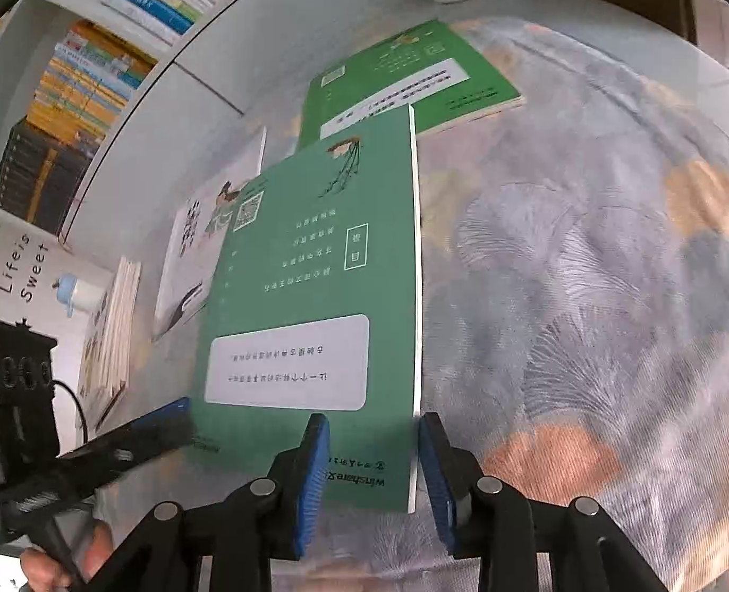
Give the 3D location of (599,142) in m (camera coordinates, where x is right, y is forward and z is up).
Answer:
(0.122, 0.126, 0.087)

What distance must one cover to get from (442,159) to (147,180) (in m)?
0.568

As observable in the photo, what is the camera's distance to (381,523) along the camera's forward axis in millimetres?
114

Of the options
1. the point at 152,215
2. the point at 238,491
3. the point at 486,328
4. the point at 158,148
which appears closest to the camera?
the point at 238,491

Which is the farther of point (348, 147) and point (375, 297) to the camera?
point (348, 147)

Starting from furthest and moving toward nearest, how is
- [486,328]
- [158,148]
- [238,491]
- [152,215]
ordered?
1. [152,215]
2. [158,148]
3. [486,328]
4. [238,491]

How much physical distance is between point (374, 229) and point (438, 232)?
0.104ft

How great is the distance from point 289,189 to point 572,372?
0.688 feet

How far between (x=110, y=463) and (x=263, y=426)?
87 millimetres

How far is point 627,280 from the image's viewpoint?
100 mm

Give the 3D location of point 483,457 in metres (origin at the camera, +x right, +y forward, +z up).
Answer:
(0.045, 0.105, -0.059)

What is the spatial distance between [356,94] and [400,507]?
1.006 feet

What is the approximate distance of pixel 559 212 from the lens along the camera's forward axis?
12.6 centimetres

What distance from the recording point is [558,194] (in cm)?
13.0

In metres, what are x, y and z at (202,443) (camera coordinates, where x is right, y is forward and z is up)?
(-0.113, 0.188, -0.098)

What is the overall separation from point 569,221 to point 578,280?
29mm

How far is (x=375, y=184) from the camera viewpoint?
17.7 cm

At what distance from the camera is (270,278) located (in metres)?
0.198

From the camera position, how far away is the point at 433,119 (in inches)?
7.45

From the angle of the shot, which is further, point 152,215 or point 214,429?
point 152,215

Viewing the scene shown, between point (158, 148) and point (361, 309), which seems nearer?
point (361, 309)

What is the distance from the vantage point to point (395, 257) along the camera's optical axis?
151 mm

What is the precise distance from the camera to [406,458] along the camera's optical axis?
11.4 centimetres
